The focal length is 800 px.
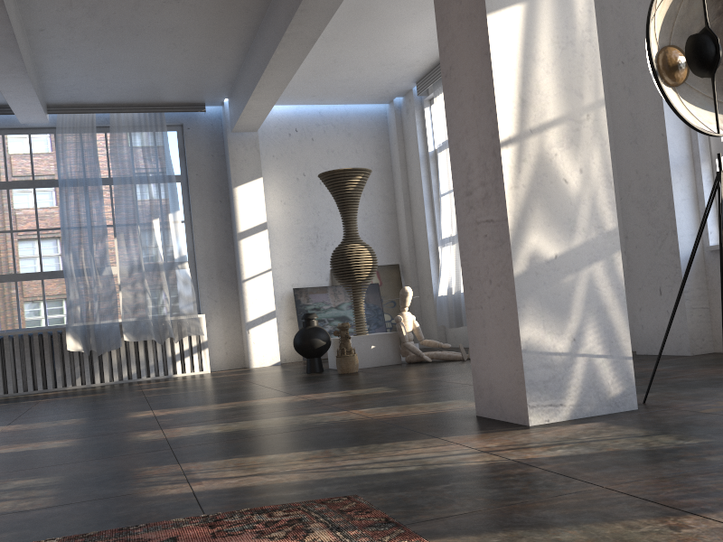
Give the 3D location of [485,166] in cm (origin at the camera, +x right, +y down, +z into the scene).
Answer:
(60, -50, 384)

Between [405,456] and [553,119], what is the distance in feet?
5.70

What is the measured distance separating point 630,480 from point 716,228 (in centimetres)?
466

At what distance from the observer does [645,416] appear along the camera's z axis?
3531 millimetres

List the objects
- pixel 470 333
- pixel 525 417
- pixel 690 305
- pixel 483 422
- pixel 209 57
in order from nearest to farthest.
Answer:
pixel 525 417 → pixel 483 422 → pixel 470 333 → pixel 690 305 → pixel 209 57

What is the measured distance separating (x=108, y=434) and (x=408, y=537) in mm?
3471

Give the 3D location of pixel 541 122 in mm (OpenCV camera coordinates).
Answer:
(846, -697, 3760)

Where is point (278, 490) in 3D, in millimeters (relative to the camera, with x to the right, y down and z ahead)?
(-286, 763, 2759)

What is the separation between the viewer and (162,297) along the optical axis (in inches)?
440

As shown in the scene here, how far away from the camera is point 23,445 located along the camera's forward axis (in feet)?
16.1

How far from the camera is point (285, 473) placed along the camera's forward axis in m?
3.07

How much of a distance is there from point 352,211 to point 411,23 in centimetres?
233

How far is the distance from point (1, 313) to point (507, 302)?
9.39m

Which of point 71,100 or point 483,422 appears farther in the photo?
point 71,100

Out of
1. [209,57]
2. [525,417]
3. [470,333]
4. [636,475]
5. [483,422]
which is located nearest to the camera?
[636,475]

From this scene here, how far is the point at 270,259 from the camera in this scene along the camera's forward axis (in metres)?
12.4

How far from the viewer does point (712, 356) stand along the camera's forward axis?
612 cm

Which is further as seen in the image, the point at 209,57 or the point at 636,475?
the point at 209,57

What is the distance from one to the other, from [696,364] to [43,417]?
524cm

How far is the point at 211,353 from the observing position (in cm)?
1200

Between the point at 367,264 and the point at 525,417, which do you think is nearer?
the point at 525,417

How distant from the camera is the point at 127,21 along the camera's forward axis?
28.5 feet

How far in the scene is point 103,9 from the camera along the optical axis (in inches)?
328
